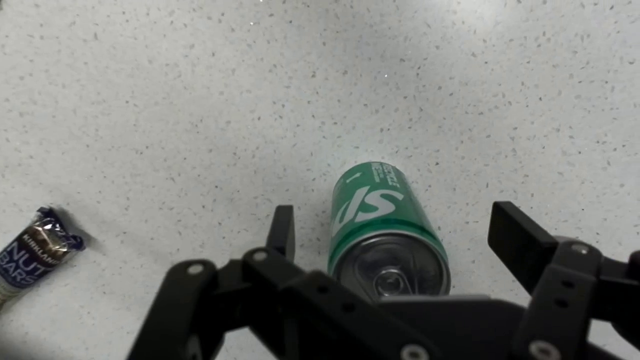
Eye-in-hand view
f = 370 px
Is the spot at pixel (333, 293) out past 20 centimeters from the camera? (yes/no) No
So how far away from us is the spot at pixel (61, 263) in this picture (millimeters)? The depth is 287 millimeters.
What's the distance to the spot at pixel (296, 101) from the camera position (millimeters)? It's 243 millimeters away.
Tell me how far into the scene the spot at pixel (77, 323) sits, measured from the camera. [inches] That's 12.0 inches.
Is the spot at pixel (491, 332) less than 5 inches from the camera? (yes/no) Yes
